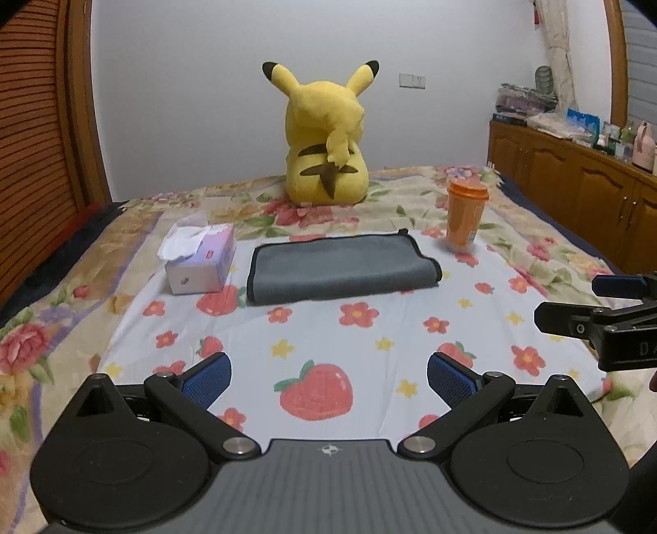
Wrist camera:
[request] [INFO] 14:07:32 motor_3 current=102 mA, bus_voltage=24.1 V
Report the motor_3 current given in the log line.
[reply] 102 mA
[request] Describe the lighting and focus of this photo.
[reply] The scene is evenly and brightly lit, and the image is mostly sharp.
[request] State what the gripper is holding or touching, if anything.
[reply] The gripper's jaws are open and it isn't holding anything.
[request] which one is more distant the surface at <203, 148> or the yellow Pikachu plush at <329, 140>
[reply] The surface at <203, 148>
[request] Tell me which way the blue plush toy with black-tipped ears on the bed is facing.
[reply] The plush toy is yellow, not blue, and it is facing away from the camera.
